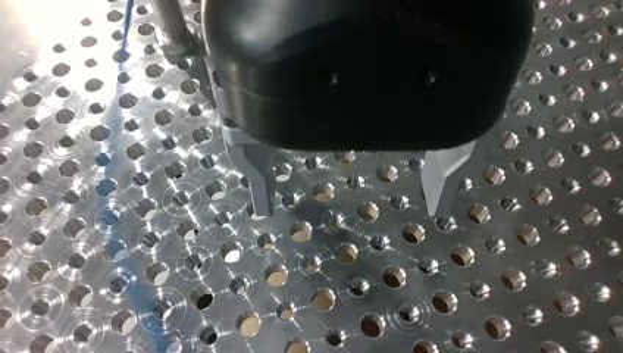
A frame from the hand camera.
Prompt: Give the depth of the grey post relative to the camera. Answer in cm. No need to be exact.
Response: 21

